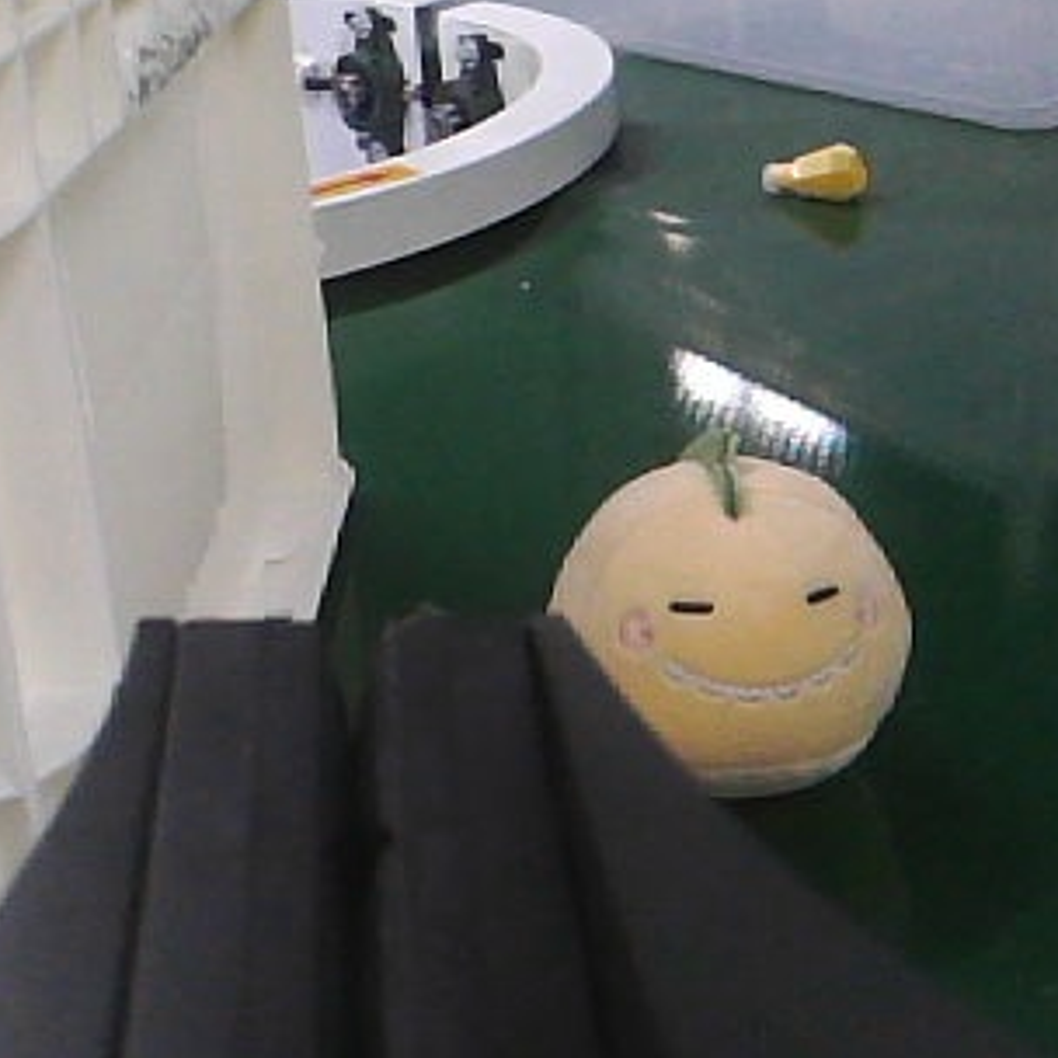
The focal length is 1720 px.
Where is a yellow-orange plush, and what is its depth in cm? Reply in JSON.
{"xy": [729, 631], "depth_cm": 34.3}
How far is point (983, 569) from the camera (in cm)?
45.3
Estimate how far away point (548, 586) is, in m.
0.48
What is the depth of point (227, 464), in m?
0.47
